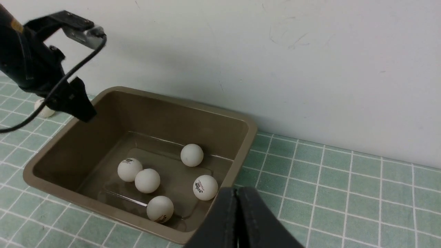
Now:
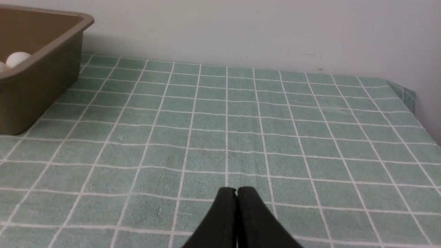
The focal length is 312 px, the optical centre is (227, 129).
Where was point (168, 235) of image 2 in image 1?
out of view
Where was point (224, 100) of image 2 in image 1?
[376, 220]
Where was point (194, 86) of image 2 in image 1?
[345, 191]
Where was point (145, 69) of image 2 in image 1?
[295, 157]
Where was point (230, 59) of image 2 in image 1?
[386, 150]
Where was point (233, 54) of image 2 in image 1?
[390, 148]
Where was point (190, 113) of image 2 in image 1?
[340, 237]
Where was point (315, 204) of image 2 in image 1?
out of view
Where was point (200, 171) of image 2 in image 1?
out of view
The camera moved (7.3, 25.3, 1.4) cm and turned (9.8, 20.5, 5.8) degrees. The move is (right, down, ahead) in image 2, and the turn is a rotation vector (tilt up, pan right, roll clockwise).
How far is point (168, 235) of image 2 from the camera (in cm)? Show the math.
Match in image 1: out of view, so can't triangulate
Estimated depth: about 28.2 cm
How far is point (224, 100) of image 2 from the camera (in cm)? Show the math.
Match in image 1: (376, 220)
Lens distortion: small
With the camera's turn undone = (376, 220) rotated by (-9.8, -20.5, -5.8) degrees = (270, 259)
Disparity in y = 259 - 100 = 159 px
Pixels from centre = 259 - 129 = 130 px
Depth = (focal length * move down - pixels from centre * move ahead) / disparity = (312 * 25.3 - 130 * 1.4) / 159 = (7893.6 - 182) / 159 = 7711.6 / 159 = 48.5 cm
